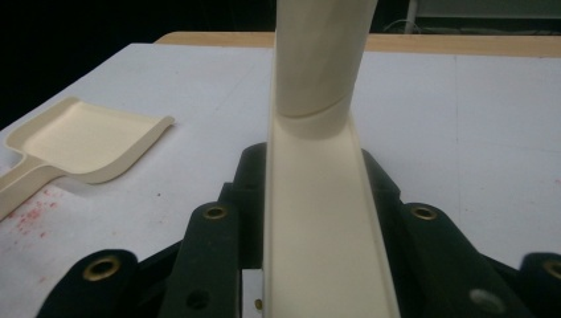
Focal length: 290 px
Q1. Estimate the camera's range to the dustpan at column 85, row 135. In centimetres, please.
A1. 32.7

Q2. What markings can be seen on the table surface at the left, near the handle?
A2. There are small scattered red specks on the surface.

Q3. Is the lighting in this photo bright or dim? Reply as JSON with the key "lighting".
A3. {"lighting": "dim"}

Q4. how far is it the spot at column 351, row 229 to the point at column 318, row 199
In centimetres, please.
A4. 1.2

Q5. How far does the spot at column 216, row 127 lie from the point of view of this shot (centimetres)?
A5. 30.3

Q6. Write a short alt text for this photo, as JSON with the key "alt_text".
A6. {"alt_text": "A cream scoop-shaped pan on a pale tabletop, seen past a gripper with dark and cream parts"}

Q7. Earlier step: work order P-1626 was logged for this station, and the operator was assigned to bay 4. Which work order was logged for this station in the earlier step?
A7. P-1626

